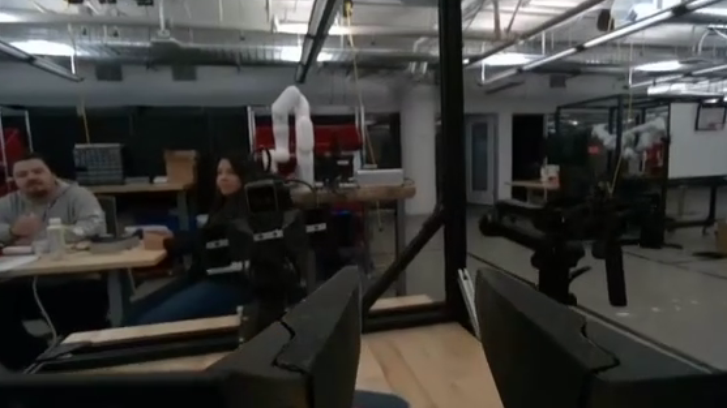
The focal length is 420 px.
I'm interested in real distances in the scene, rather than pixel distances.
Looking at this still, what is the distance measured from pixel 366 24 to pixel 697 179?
4.022 meters

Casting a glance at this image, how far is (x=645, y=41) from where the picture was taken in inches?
192.80

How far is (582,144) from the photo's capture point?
493.4 centimetres

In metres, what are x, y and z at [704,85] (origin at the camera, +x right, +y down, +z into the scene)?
(3.974, -1.387, 4.749)

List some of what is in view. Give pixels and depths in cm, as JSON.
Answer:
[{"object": "tupperware", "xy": [392, 406], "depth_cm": 47.1}]

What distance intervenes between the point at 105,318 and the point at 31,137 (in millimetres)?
3307

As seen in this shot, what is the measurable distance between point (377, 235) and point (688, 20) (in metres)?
3.926

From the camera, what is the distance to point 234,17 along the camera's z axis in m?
4.374

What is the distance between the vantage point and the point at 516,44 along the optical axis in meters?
5.028

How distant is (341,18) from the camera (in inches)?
179.65

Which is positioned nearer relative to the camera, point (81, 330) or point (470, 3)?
point (81, 330)

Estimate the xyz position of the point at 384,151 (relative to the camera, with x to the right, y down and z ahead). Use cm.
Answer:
(26.8, -64.8, 530.3)

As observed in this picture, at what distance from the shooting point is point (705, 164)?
4372 millimetres

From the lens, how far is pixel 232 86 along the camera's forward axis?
5.096m

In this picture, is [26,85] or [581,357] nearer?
[581,357]

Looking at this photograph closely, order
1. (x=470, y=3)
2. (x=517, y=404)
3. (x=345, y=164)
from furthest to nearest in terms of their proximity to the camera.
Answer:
1. (x=470, y=3)
2. (x=345, y=164)
3. (x=517, y=404)

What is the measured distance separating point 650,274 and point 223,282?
3.709 metres

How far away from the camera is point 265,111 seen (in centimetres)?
509.4
